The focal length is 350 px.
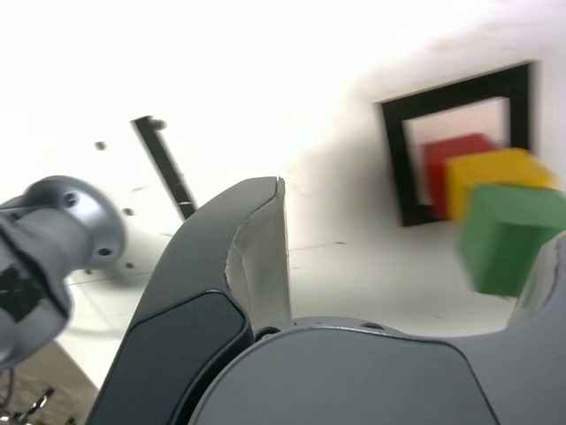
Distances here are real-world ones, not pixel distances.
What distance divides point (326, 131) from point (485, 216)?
0.434ft

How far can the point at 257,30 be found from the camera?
9.13 inches

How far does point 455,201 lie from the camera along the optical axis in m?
0.204

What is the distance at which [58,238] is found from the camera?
0.976ft

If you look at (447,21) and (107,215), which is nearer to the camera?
(447,21)

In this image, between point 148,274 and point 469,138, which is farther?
point 148,274

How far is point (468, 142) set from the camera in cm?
23.2

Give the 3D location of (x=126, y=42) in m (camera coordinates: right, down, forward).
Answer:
(-0.114, -0.125, 0.252)

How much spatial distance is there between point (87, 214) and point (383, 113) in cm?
27.4

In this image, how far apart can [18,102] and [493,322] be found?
0.468m

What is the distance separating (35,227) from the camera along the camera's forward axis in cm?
29.1

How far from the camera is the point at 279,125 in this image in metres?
0.262

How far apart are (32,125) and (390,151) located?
1.004ft

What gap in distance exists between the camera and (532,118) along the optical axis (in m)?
0.228

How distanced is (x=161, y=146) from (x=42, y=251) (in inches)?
5.09

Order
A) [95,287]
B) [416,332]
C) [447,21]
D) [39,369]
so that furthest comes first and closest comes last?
[39,369]
[95,287]
[416,332]
[447,21]

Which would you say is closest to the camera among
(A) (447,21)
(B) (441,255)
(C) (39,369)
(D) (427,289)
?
(A) (447,21)

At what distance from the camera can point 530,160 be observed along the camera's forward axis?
189mm

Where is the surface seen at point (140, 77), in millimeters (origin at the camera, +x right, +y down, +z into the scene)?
(-107, -104, 263)

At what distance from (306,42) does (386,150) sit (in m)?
0.095

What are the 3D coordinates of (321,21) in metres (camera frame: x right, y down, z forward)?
(0.027, -0.124, 0.222)

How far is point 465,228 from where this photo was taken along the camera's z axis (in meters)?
0.182
